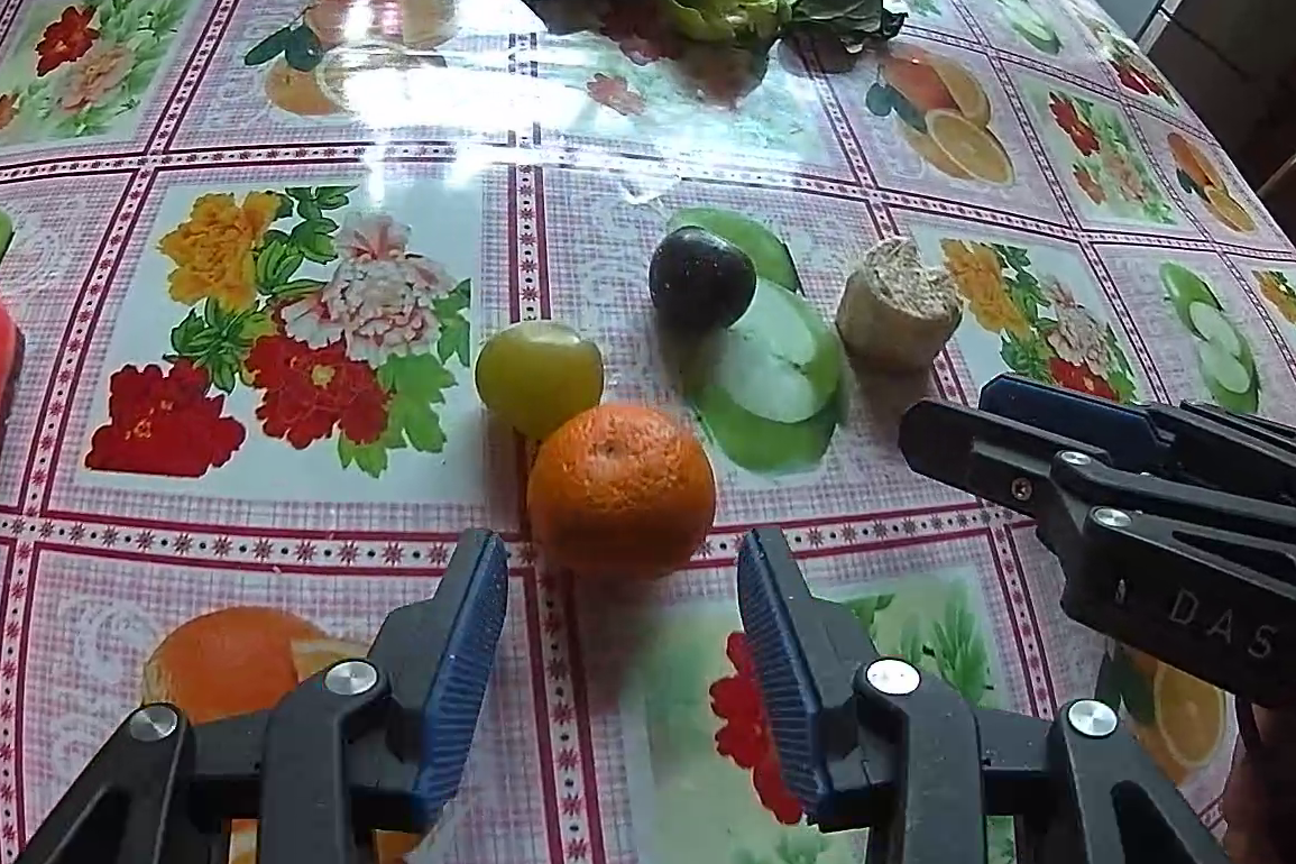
Q: Which is nearer in depth, the orange located at x=619, y=484 or the yellow-green fruit?
A: orange
Q: For a 7 cm opening, is the orange located at x=619, y=484 narrow enough? True or false?
A: True.
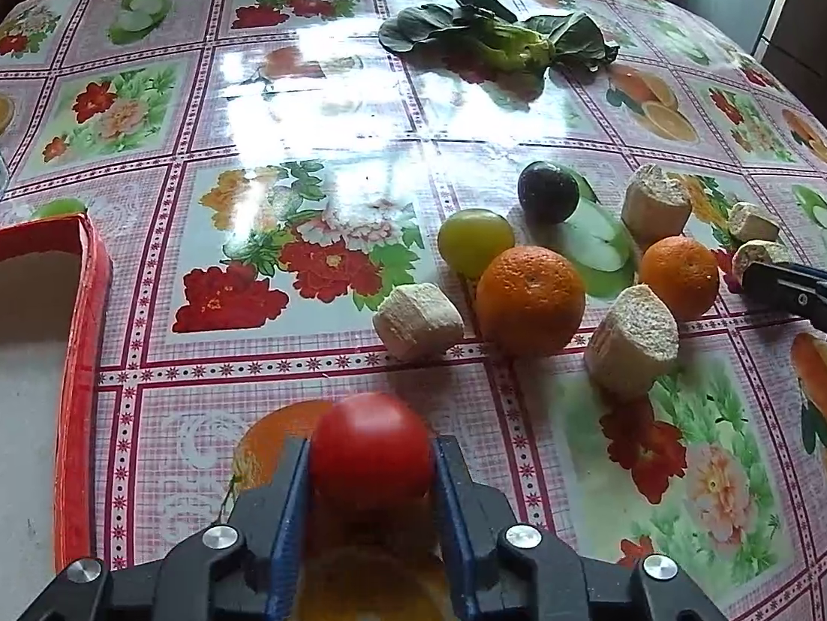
Q: For a 1.8 cm opening, is the red tomato narrow enough? True or false?
A: False.
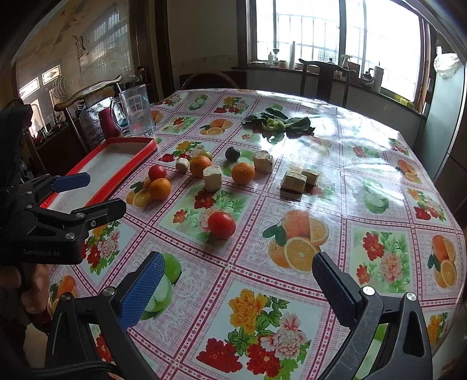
Q: For a 2 cm opening, is the tomato located at x=221, y=224 narrow enough? True or false?
A: False.
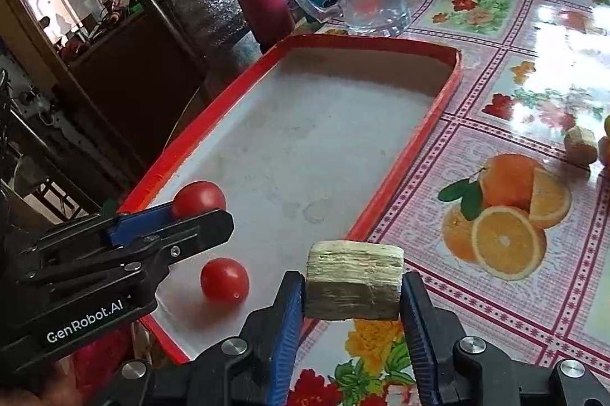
Q: For a 5 cm opening, is the beige cut chunk located at x=351, y=278 narrow enough? True or false?
A: True.
